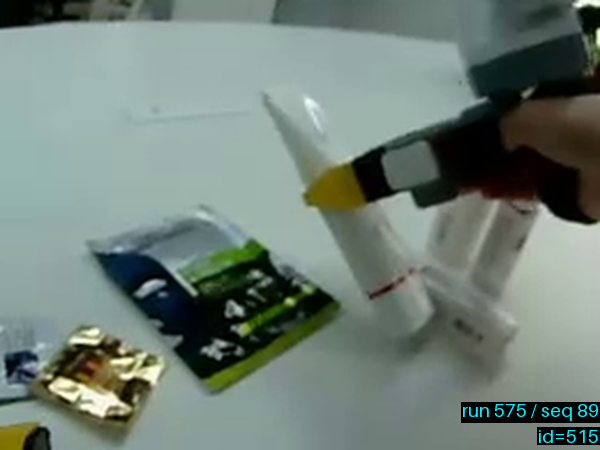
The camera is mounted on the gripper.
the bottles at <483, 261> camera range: 38.6 cm
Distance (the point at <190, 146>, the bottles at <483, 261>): 33.2 cm
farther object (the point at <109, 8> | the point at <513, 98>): the point at <109, 8>
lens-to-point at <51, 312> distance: 29.0 cm
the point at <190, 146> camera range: 53.1 cm
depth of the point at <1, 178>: 40.5 cm
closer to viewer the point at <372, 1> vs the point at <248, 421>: the point at <248, 421>
